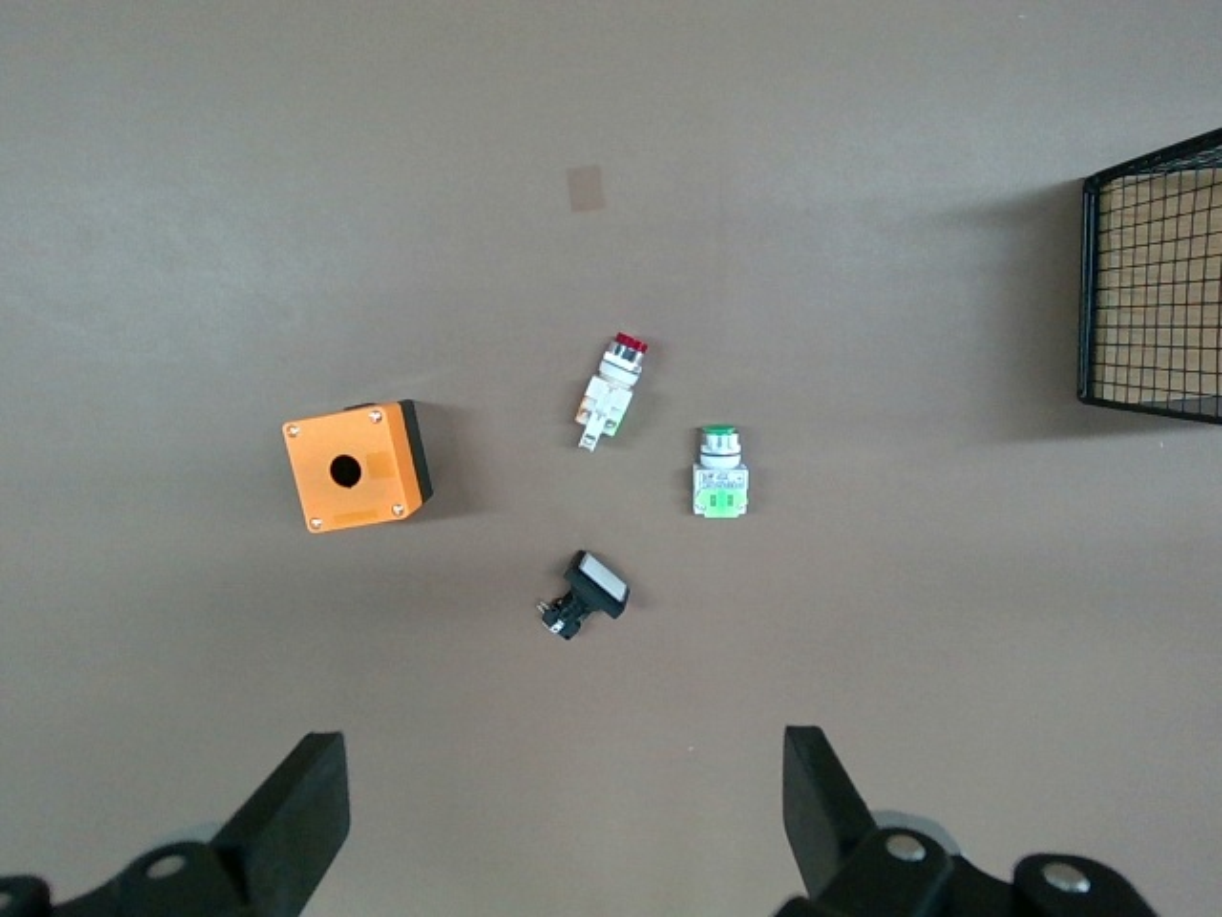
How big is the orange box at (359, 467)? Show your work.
Physical size ~ 8.4 cm
Edge pixels: (297, 481), (422, 453)
Size in pixels = sqrt((422 - 297)**2 + (481 - 453)**2) = 128 px
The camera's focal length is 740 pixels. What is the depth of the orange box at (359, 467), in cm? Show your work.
Depth = focal length * physical size / size in pixels = 740 * 8.4 / 128 = 48.6 cm
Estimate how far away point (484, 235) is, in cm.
52.1
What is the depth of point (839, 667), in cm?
57.2
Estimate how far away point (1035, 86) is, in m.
0.494
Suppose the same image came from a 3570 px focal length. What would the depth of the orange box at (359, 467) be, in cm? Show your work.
Depth = focal length * physical size / size in pixels = 3570 * 8.4 / 128 = 234.3 cm
